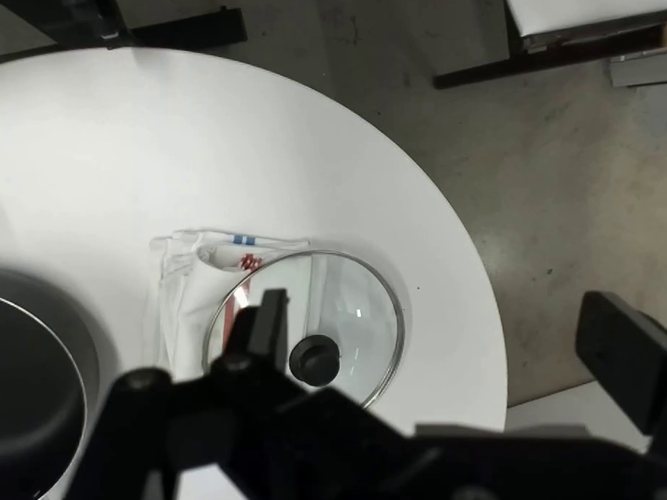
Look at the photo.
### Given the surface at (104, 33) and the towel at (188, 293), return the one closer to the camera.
surface at (104, 33)

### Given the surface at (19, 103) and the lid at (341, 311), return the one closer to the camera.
surface at (19, 103)

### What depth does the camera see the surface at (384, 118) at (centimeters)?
141

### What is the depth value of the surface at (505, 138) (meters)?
1.50

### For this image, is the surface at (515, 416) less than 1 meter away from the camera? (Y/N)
N

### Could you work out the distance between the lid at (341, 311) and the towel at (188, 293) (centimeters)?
19

